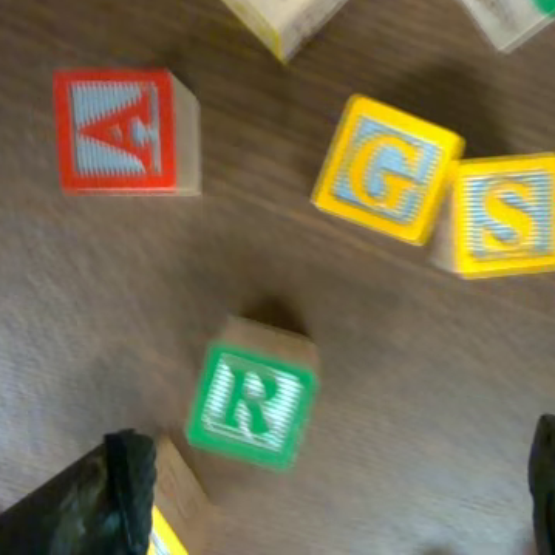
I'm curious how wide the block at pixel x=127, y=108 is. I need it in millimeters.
38 millimeters
